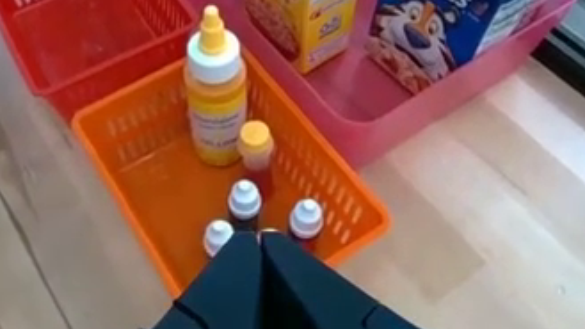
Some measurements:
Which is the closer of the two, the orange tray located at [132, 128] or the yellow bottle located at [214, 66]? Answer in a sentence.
Comparing how far the orange tray located at [132, 128] and the yellow bottle located at [214, 66] are from the camera, the nearer is the yellow bottle.
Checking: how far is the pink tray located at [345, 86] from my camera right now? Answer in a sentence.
The camera depth at the pink tray located at [345, 86] is 15.7 inches.
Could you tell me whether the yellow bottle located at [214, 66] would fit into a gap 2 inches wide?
yes
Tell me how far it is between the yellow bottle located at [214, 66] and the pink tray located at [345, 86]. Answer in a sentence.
The straight-line distance between the yellow bottle located at [214, 66] and the pink tray located at [345, 86] is 5.5 inches.
